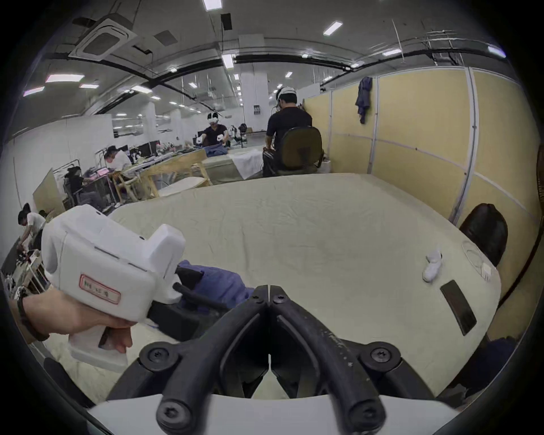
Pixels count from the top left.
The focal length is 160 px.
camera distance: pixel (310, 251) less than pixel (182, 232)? Yep.
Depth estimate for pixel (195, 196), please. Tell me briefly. 84.3 cm or so.
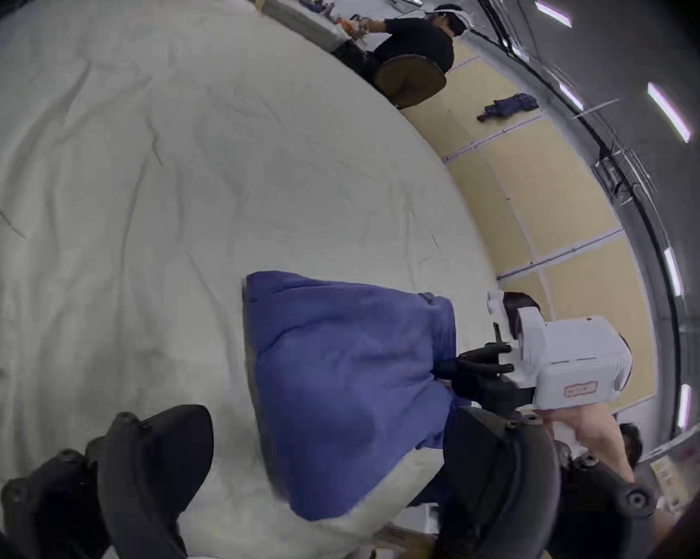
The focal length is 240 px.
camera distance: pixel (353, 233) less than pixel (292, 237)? Nope.
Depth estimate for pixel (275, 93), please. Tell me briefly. 27.0 cm or so.
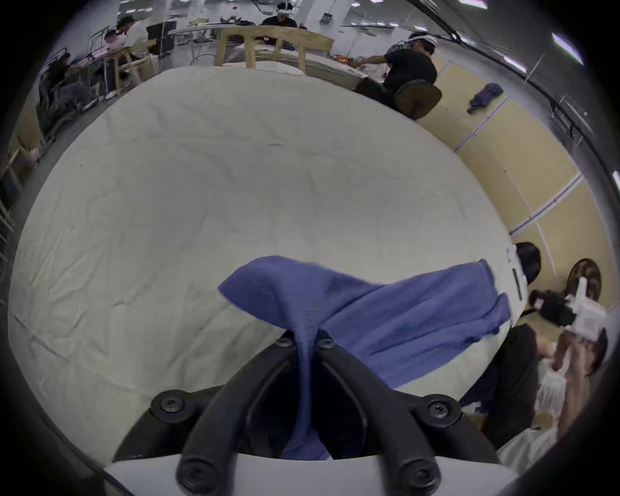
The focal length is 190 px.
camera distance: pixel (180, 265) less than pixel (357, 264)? Yep.
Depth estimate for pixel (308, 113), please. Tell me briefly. 38.2 cm or so.
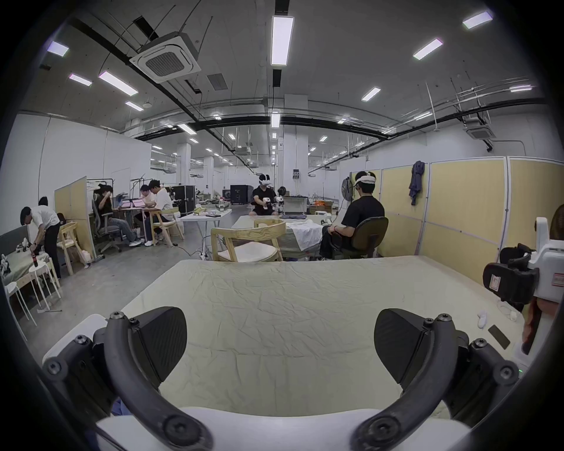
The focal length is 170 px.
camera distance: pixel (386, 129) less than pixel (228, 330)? Nope.
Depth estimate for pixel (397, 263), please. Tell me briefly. 101.9 cm or so.
